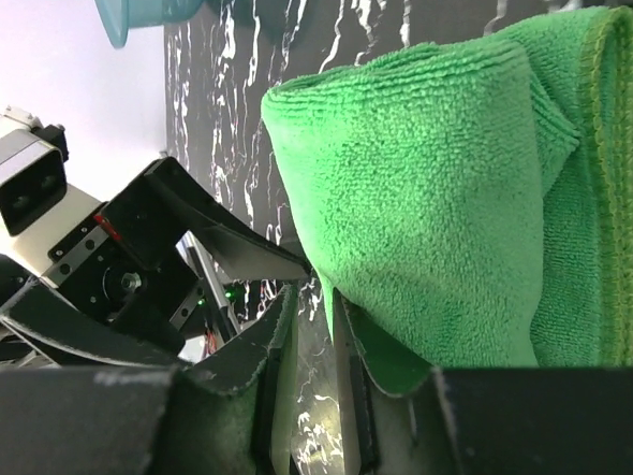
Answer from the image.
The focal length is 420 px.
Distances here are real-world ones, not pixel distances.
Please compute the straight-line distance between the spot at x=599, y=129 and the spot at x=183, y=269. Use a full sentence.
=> Measured in 3D, the distance from the spot at x=599, y=129 to the spot at x=183, y=269 is 271 millimeters.
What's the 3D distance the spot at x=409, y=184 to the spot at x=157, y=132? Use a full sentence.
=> The real-world distance between the spot at x=409, y=184 and the spot at x=157, y=132 is approximately 687 millimeters.
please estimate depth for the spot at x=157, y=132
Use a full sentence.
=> The spot at x=157, y=132 has a depth from the camera of 704 millimeters.
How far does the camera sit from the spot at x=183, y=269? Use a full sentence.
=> The distance between the lens and the spot at x=183, y=269 is 308 millimeters.
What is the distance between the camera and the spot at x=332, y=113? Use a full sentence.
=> Looking through the camera, the spot at x=332, y=113 is about 108 millimeters away.
